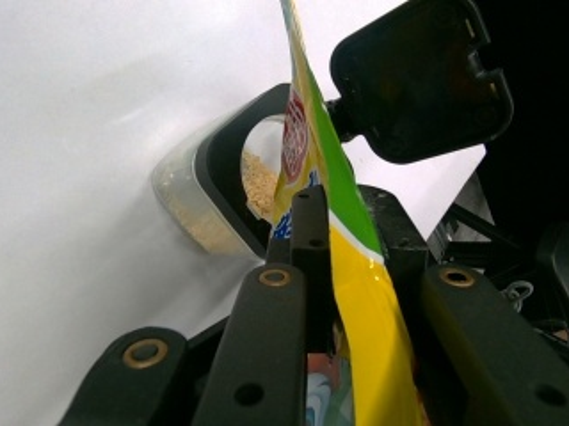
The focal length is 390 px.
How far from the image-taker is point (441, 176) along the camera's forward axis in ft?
1.324

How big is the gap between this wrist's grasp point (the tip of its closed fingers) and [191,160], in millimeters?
97

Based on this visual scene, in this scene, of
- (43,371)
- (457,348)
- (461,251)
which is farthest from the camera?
(461,251)

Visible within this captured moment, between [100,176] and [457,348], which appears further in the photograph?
[100,176]

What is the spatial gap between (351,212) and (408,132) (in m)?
0.129

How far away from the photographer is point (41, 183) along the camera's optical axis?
20.1cm

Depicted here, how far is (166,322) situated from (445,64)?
20.5 cm

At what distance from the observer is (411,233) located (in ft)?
0.285

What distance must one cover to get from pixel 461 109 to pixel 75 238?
205 mm

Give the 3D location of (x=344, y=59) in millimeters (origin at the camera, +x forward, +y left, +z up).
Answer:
(190, -30, 76)

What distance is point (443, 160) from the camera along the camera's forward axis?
406mm

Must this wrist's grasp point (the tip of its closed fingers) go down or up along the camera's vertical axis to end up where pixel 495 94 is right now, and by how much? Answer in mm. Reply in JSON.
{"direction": "up", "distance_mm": 54}

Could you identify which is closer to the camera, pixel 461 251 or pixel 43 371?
pixel 43 371

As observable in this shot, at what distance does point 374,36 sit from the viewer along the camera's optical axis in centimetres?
17.6

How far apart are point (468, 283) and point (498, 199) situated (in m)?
1.400

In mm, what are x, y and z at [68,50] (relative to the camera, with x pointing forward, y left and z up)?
(211, 115, 87)

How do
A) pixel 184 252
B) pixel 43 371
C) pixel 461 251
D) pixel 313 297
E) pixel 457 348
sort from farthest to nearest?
1. pixel 461 251
2. pixel 184 252
3. pixel 43 371
4. pixel 313 297
5. pixel 457 348

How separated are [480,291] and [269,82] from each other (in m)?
0.245

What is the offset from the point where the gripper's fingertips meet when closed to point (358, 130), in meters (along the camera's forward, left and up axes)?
(0.099, -0.026, 0.047)

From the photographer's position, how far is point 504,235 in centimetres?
123.6

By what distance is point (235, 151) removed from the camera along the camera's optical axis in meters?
0.175

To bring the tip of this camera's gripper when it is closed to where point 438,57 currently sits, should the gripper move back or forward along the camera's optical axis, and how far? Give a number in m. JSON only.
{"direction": "forward", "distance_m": 0.056}

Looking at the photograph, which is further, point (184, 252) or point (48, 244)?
point (184, 252)

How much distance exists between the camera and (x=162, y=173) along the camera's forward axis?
0.748 ft

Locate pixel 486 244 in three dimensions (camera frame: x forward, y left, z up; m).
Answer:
(1.314, -0.707, -0.109)

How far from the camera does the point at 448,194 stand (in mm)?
410
